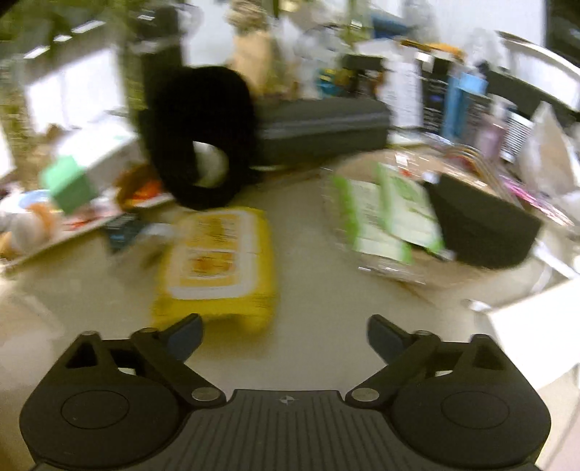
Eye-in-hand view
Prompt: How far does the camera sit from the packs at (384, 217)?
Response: roughly 22.5 cm

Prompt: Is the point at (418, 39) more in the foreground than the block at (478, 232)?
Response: no

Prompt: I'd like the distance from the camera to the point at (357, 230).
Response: roughly 22.4 cm

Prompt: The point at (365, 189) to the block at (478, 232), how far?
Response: roughly 12.1 cm

